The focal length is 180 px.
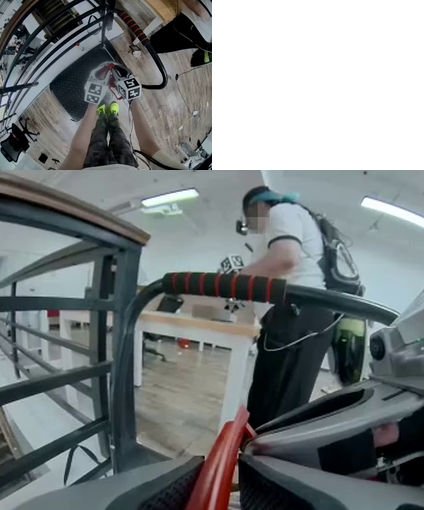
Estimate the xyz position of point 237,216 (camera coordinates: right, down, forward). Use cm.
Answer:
(53.3, -272.3, 368.3)

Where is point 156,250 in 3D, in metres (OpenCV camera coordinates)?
(-1.513, -2.456, 4.733)

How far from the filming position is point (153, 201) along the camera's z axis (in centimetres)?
303.6

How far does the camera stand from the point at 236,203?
10.979 feet

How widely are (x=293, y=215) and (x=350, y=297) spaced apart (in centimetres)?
55.0

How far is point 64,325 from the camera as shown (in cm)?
99.1

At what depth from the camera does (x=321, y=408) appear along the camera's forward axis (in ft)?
0.40

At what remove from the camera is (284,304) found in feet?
0.82

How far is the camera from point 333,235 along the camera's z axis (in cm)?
61.6

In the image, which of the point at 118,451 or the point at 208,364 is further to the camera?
the point at 208,364

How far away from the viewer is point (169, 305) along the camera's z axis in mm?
2400

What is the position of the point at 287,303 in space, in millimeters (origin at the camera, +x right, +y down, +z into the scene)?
(106, -54, 249)

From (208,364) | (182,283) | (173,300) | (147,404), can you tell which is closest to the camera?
(182,283)

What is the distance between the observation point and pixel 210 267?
4.21 metres

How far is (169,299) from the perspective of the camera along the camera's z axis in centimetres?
235.8

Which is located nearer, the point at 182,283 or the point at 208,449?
the point at 182,283

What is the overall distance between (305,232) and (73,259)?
0.91 m

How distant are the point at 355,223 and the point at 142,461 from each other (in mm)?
4531

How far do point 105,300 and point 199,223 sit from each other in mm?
4570

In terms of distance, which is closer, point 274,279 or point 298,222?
point 274,279

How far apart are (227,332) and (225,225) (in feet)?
13.82

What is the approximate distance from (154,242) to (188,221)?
4.900 ft

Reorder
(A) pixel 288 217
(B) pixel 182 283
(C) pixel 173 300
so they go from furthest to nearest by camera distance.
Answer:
1. (C) pixel 173 300
2. (A) pixel 288 217
3. (B) pixel 182 283
